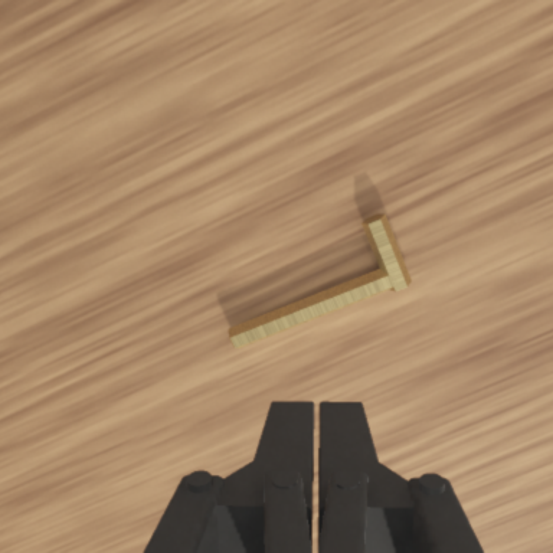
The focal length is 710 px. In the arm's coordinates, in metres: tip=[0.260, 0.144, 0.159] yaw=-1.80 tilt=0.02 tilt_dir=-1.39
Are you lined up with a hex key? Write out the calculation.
Hex key: at (334, 295)
Spot straight below the gripper: (314, 299)
Gap right in the picture ≈ 0.007 m
Gap up in the picture ≈ 0.003 m
Picture right, in the arm's axes = (cos(yaw), sin(yaw)) = (cos(-1.80), sin(-1.80)) = (-0.227, -0.974)
Picture up, in the arm's axes = (-sin(yaw), cos(yaw)) = (0.974, -0.227)
Move = gap right · picture right + gap up · picture up = 0.007 · (-0.227, -0.974) + 0.003 · (0.974, -0.227) = (0.001, -0.007) m
Target = tip + move = (0.260, 0.144) + (0.001, -0.007) = (0.261, 0.137) m
Length of the move = √(0.001² + (-0.007)²) = 0.007 m
Lined up (within 0.02 m)? 0.007 < 0.02, so yes
